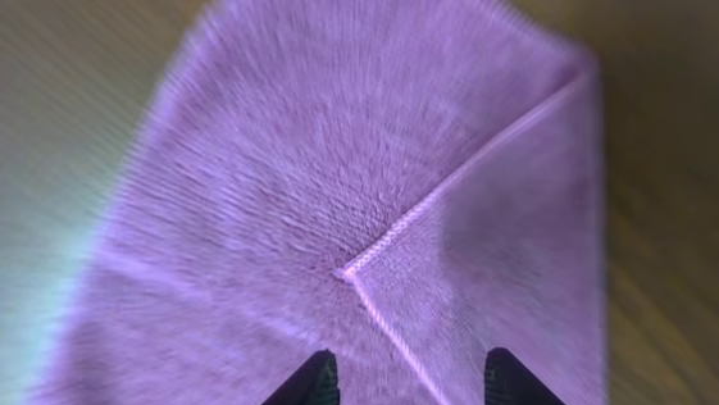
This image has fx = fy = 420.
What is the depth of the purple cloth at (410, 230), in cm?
17.5
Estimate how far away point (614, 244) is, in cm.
18.9
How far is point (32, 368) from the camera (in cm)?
16.3
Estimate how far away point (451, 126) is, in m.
0.172
